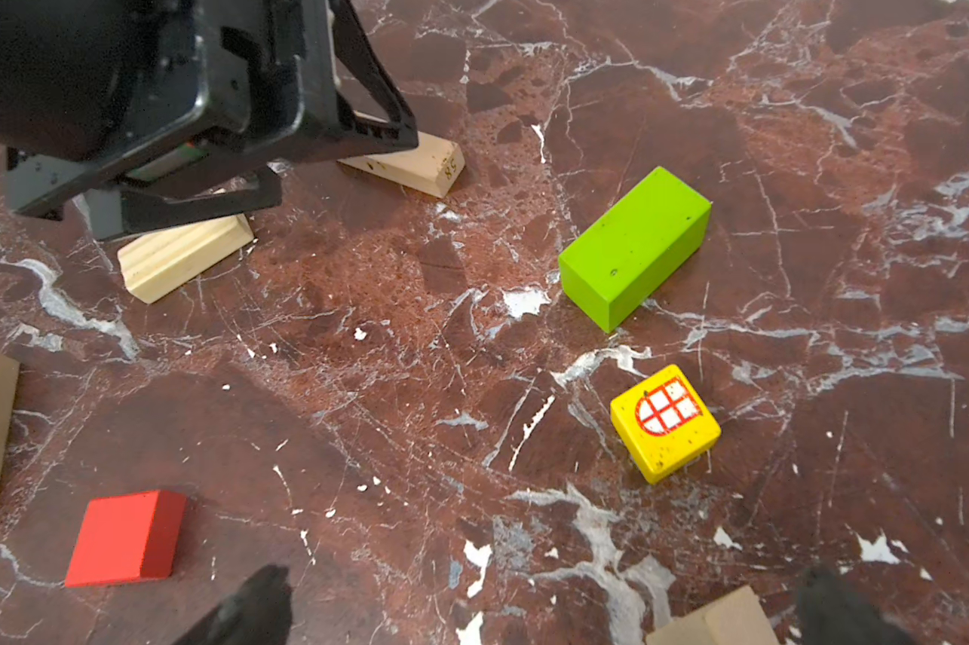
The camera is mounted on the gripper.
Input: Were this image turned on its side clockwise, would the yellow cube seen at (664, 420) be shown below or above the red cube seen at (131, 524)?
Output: below
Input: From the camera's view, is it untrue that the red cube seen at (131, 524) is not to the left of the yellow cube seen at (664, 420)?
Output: yes
